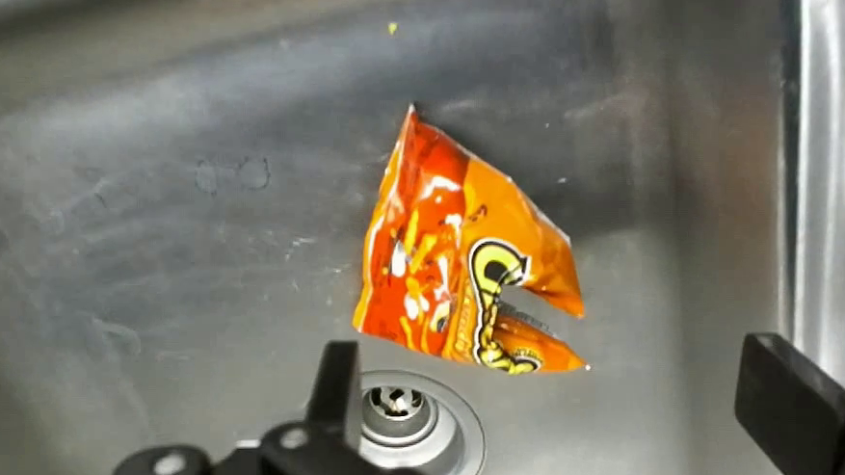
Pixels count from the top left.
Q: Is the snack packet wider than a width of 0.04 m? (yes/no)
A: yes
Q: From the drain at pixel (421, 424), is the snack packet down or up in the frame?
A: up
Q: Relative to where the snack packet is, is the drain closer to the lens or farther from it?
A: farther
